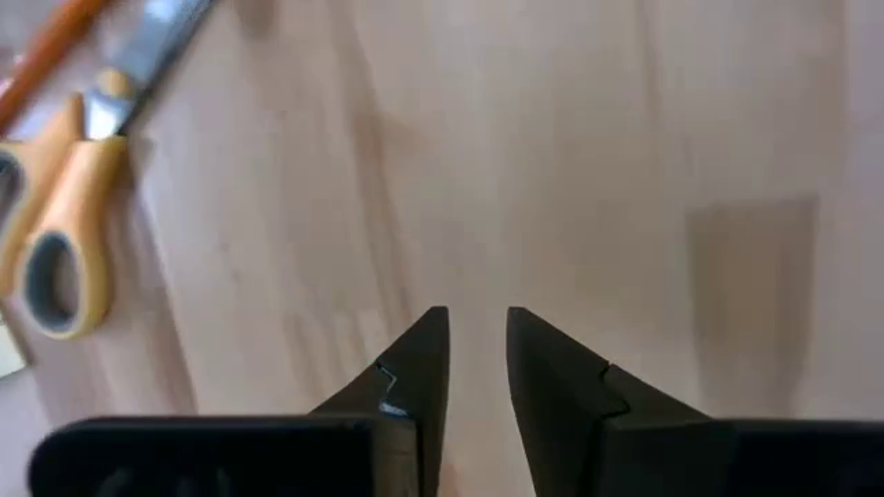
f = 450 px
Q: Pushing it toward the image centre, which direction does the orange pencil at pixel (65,28) go: right or left?
A: right
Q: Would nudging the camera rightward bring the orange pencil at pixel (65,28) closer to the middle of the view?
A: no
Q: Should a rope on the scissors at pixel (60,166) be pulled rightwards to centre it in the frame?
A: yes
